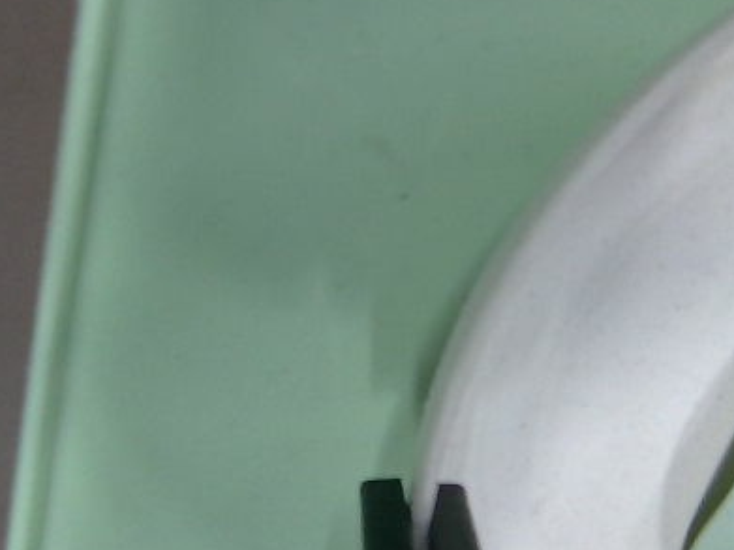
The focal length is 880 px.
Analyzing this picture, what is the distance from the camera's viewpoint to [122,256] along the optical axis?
0.177m

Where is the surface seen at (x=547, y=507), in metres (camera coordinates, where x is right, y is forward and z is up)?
(0.037, 0.184, -0.048)

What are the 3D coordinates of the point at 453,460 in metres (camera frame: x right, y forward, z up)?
(0.017, 0.170, -0.036)

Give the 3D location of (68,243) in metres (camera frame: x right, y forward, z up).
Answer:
(-0.059, 0.172, 0.006)

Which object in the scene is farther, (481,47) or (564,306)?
(481,47)

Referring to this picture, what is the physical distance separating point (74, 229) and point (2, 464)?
0.172ft

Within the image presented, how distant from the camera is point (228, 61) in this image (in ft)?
0.560

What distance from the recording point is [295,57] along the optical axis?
0.576 ft

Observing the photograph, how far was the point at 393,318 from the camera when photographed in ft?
0.678

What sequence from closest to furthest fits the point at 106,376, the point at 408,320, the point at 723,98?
the point at 723,98 < the point at 106,376 < the point at 408,320

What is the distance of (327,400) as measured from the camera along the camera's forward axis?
0.208m

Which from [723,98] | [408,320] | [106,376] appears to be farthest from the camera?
[408,320]

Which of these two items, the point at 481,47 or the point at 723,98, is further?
the point at 481,47

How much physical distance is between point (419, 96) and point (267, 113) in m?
0.034

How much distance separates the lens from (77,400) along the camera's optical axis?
0.606 feet

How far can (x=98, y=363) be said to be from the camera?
184mm

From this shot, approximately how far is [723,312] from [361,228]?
0.252 ft

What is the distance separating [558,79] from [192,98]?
0.273 feet

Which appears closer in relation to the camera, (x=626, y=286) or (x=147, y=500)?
(x=626, y=286)

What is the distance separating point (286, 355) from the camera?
0.656 ft

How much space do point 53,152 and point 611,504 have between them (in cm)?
13.6

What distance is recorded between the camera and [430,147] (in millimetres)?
194

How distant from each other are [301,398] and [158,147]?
0.226 feet
